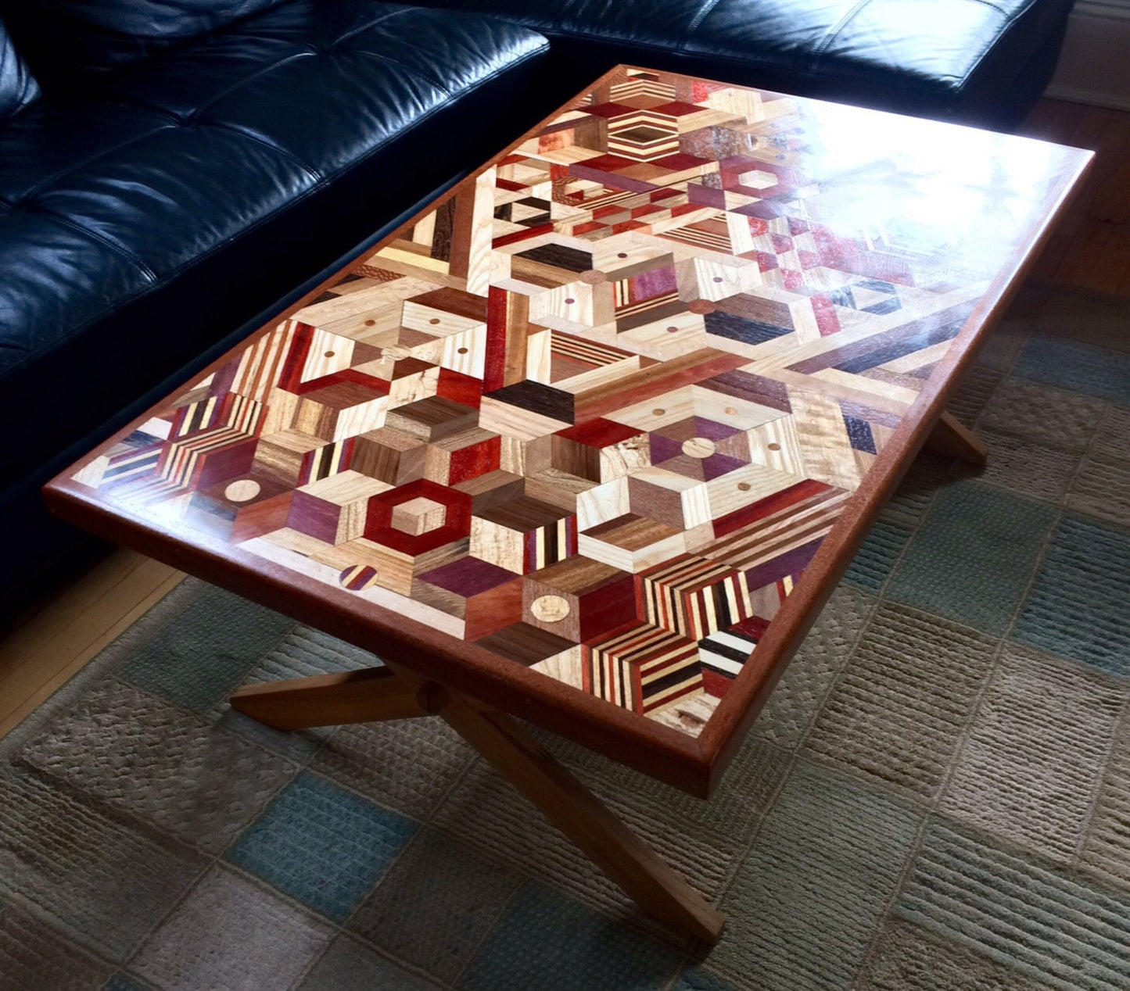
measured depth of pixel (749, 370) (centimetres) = 174.8
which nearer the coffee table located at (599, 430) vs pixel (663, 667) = pixel (663, 667)
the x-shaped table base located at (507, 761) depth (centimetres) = 173.9
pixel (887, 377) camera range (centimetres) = 172.1
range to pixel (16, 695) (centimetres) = 204.7
